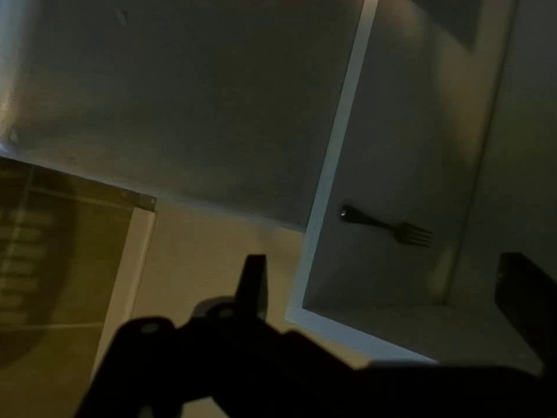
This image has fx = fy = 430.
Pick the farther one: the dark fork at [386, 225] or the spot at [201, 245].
the spot at [201, 245]

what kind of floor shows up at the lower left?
a brownish tiled floor

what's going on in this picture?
a dim view past a dark gripper shows a fork lying in an open, pale-edged drawer or box, with a flat metallic-looking surface beside it and a tiled floor at the lower left.

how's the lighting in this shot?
it's pretty dim, with a lot of the scene in shadow.

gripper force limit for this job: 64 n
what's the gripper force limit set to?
64 n

